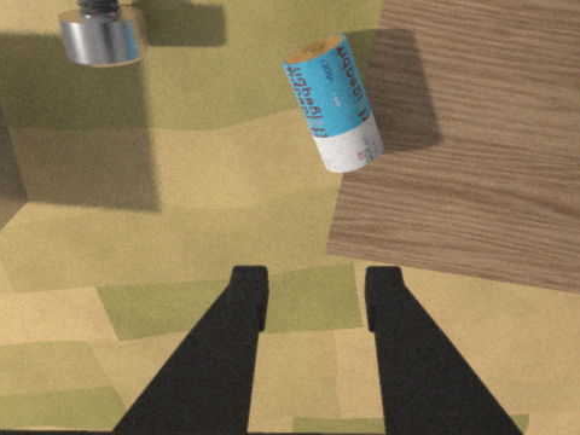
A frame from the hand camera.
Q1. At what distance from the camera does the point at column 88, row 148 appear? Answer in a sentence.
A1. Along the camera's viewing axis, the point at column 88, row 148 is 0.302 m out.

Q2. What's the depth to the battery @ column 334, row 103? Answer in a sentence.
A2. Looking through the camera, the battery @ column 334, row 103 is about 0.240 m away.

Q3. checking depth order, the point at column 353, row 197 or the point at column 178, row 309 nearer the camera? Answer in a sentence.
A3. Between the point at column 353, row 197 and the point at column 178, row 309, the one more in the foreground is the point at column 353, row 197.

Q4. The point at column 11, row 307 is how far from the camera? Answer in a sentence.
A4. The point at column 11, row 307 has a depth from the camera of 0.383 m.

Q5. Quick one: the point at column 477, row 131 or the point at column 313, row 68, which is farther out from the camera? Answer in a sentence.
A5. Seen from the camera, of the point at column 313, row 68 and the point at column 477, row 131 the further one is the point at column 477, row 131.

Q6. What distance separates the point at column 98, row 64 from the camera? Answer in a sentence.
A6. From the lens, the point at column 98, row 64 is about 0.234 m away.

